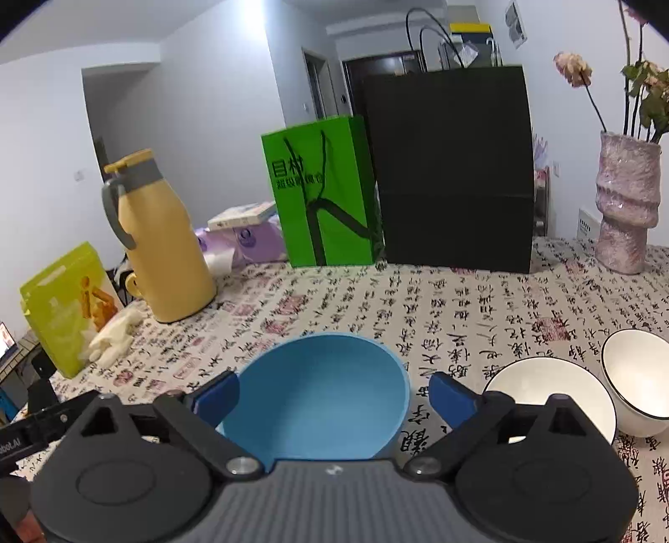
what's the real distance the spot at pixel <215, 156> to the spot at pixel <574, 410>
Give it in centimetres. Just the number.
347.4
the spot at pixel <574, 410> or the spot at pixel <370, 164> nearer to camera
spot at pixel <574, 410>
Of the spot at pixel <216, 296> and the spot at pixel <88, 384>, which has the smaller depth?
spot at pixel <88, 384>
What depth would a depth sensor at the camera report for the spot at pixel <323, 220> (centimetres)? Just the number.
57.3
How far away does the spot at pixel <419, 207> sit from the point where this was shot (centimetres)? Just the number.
48.9
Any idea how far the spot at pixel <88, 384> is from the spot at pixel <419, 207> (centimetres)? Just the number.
66.4
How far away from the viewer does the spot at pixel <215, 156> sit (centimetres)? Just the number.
286.2
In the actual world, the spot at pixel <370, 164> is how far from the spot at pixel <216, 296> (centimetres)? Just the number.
39.6
